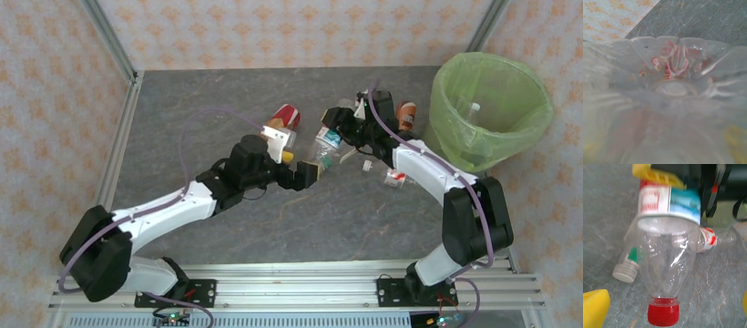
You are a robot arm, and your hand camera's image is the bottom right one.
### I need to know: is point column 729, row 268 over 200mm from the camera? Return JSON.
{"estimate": true}

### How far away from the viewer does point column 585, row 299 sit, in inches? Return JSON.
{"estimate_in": 3.0}

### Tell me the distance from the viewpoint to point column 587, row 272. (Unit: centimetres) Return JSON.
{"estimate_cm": 24.9}

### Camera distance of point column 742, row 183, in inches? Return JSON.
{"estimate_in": 5.3}

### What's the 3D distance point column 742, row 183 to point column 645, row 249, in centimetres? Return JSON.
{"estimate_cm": 12.1}

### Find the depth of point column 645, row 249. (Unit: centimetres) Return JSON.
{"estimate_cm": 13.6}

